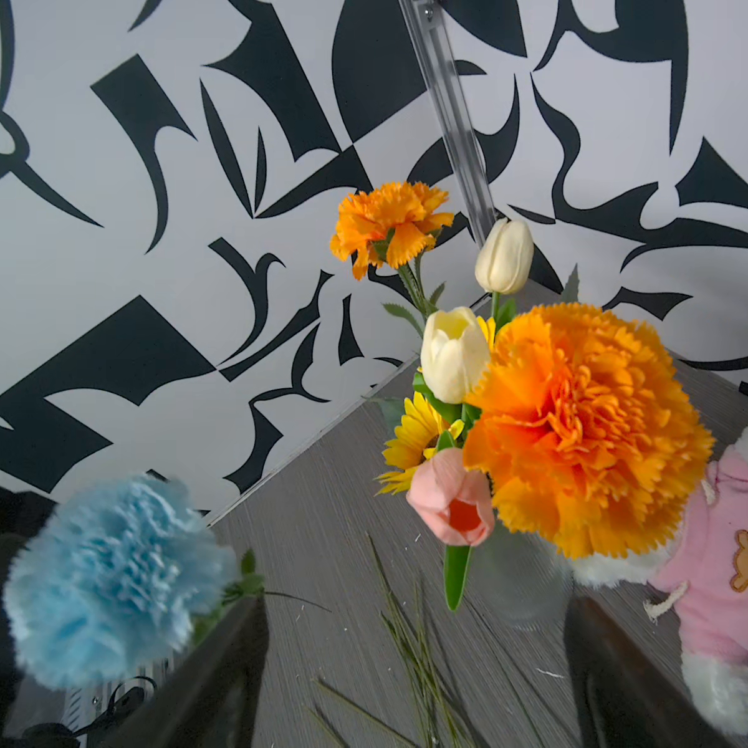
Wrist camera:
Q: Estimate depth: the white tulip @ (x=507, y=255).
A: Roughly 0.256 metres.
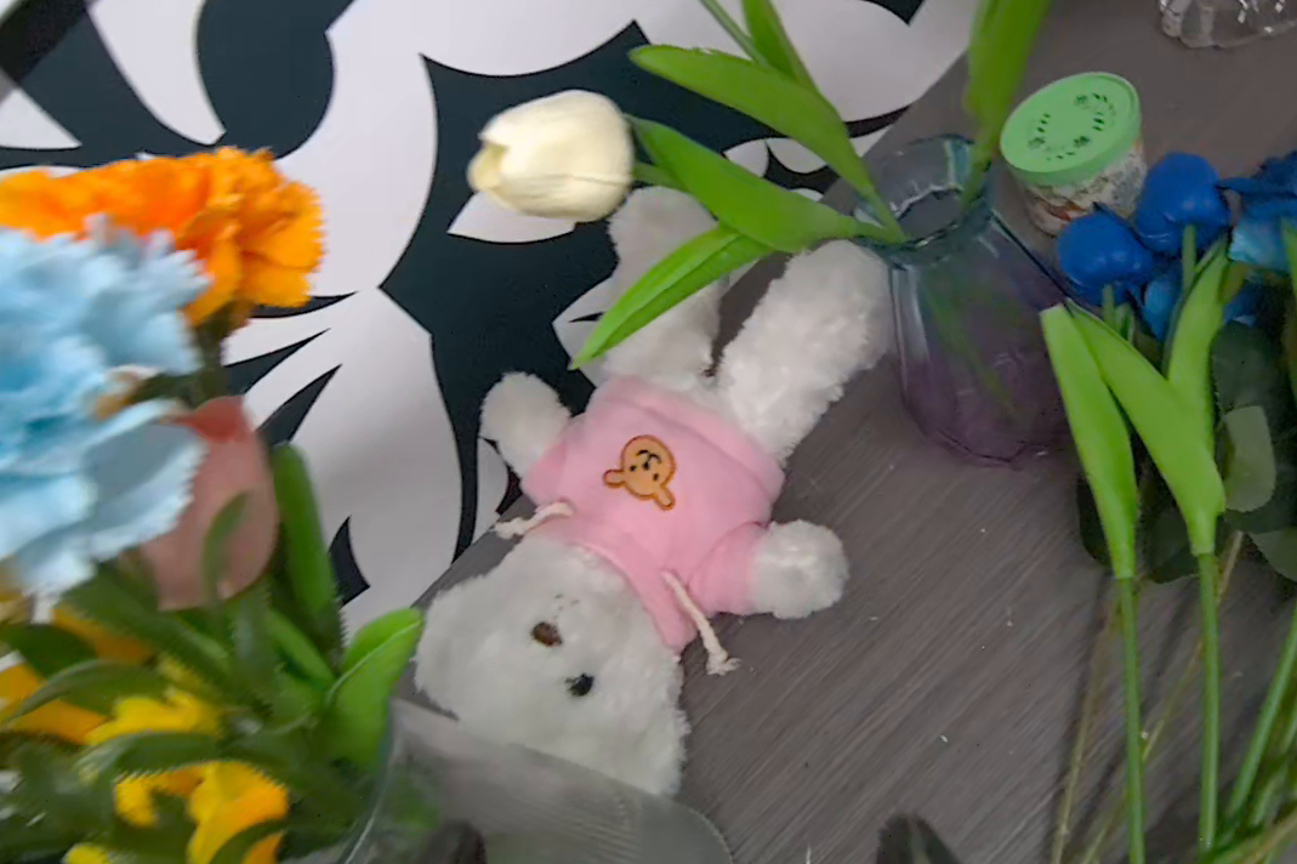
Q: Estimate depth: the purple vase @ (x=970, y=279).
A: Roughly 0.327 metres.
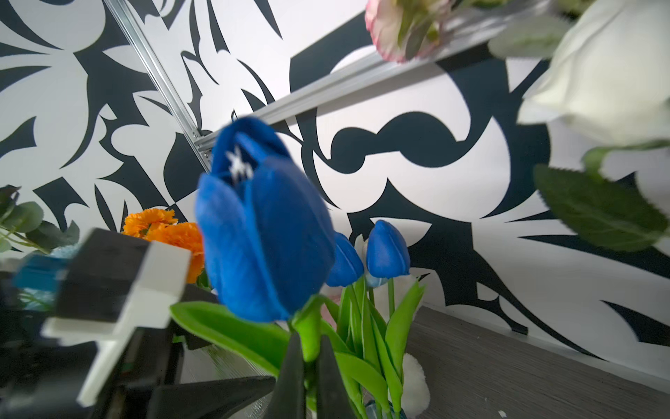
Q: Estimate depth: the dark-blue tulip @ (x=387, y=258).
A: Roughly 0.178 metres.
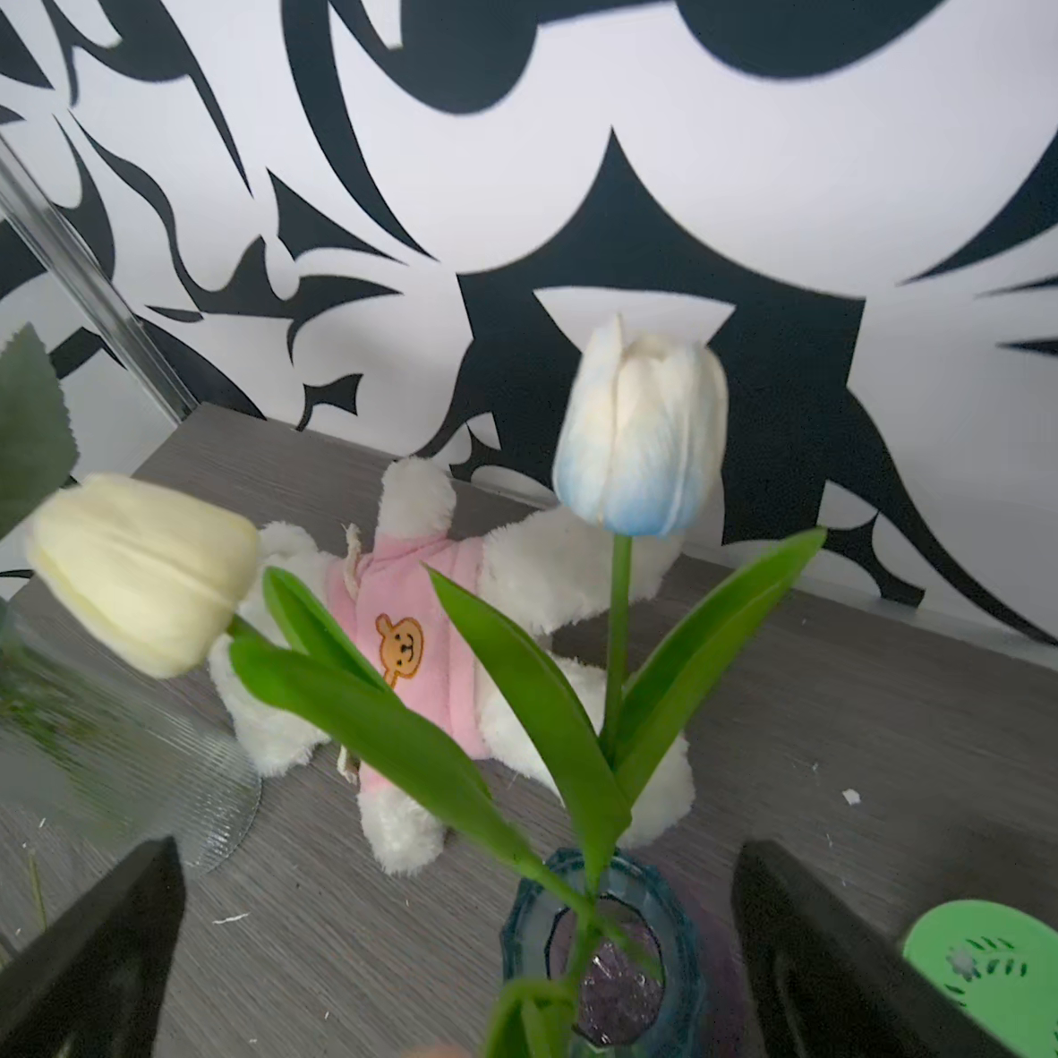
Q: Estimate depth: the blue tulip @ (x=648, y=403).
A: Roughly 0.122 metres.
